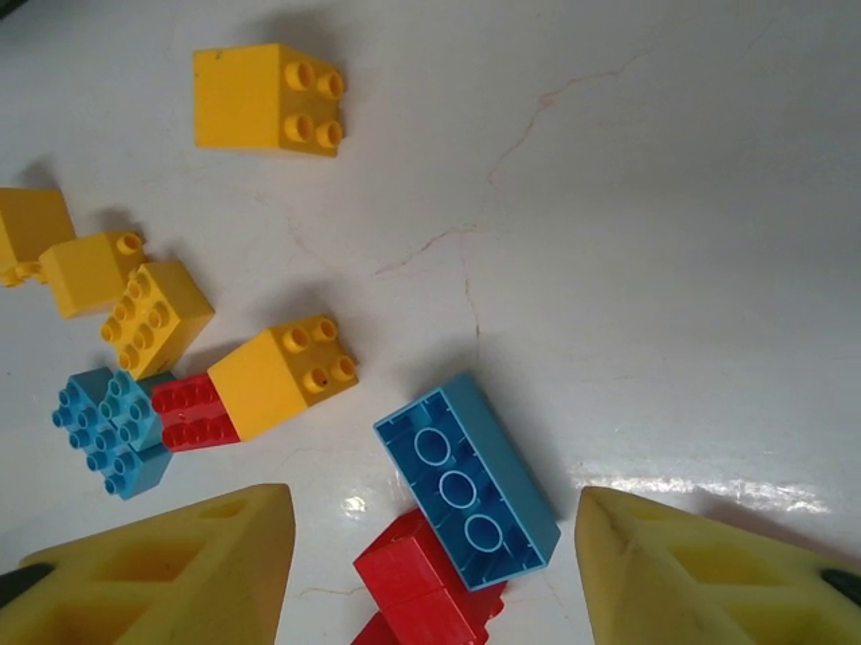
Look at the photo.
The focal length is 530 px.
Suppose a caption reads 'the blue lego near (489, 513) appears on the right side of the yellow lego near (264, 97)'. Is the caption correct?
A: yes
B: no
A

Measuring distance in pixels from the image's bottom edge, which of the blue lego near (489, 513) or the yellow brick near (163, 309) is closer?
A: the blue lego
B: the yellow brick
A

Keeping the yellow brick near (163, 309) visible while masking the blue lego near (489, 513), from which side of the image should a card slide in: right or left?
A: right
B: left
A

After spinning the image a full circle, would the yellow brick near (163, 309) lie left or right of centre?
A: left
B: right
A

